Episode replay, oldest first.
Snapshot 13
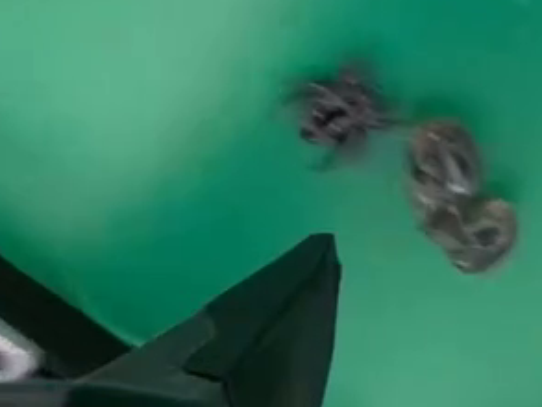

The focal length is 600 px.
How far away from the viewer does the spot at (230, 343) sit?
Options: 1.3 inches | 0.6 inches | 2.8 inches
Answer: 2.8 inches
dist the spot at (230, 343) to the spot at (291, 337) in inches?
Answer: 0.5 inches
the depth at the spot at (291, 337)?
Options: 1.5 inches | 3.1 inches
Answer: 3.1 inches
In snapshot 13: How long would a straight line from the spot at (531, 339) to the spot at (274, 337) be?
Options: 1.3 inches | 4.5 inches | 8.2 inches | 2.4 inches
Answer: 4.5 inches
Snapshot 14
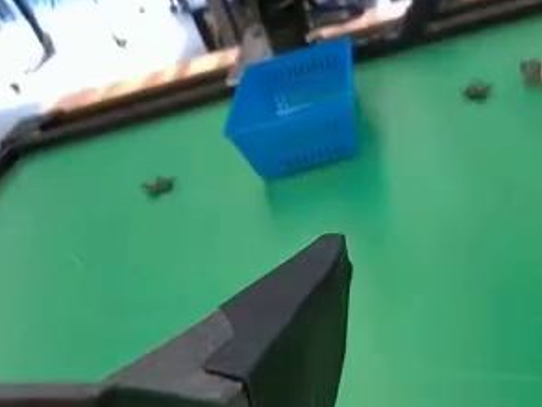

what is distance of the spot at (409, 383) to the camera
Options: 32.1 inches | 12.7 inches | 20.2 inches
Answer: 12.7 inches
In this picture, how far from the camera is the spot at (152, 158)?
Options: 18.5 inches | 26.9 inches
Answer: 26.9 inches
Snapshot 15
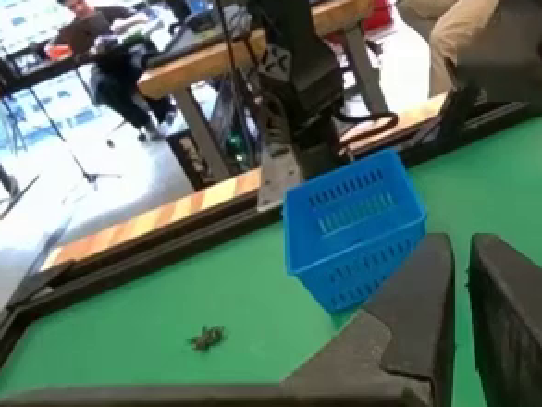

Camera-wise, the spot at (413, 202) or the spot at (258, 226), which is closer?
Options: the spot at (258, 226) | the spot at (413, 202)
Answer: the spot at (413, 202)
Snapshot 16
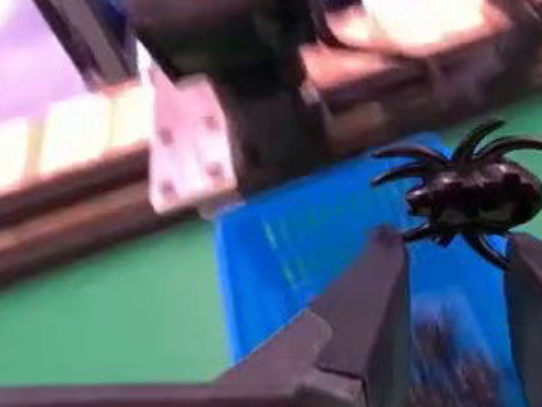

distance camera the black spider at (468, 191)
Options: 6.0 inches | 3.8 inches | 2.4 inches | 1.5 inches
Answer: 3.8 inches
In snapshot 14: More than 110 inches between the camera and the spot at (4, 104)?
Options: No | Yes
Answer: Yes
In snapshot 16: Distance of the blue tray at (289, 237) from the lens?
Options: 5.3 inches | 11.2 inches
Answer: 11.2 inches
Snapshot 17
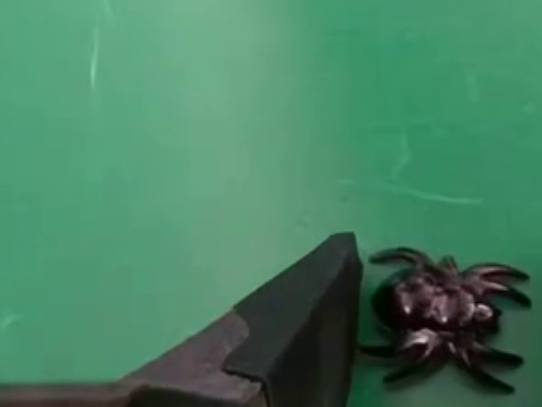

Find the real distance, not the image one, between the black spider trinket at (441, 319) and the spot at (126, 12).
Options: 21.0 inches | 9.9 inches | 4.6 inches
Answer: 4.6 inches
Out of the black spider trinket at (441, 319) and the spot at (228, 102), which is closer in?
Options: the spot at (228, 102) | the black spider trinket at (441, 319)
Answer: the black spider trinket at (441, 319)
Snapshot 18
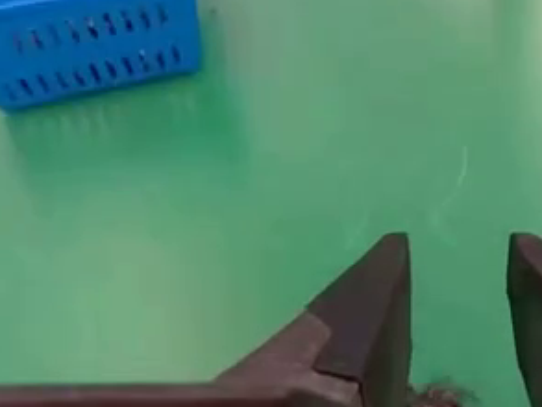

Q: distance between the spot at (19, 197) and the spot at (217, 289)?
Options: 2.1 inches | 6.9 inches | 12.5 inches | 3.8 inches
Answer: 3.8 inches
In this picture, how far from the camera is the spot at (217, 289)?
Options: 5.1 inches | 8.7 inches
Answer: 8.7 inches
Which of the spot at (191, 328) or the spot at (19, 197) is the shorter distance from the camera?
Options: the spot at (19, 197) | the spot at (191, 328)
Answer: the spot at (191, 328)
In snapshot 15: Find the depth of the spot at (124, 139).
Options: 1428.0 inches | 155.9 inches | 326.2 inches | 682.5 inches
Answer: 155.9 inches
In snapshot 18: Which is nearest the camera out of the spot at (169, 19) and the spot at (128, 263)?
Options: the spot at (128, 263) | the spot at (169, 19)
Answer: the spot at (128, 263)
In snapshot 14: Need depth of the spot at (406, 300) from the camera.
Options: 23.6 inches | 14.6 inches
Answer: 14.6 inches
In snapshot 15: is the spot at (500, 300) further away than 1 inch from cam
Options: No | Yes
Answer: Yes
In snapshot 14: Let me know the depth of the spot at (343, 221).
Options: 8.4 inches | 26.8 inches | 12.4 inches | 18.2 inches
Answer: 18.2 inches
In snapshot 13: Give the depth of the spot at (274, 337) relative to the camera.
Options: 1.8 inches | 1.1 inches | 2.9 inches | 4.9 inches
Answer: 2.9 inches
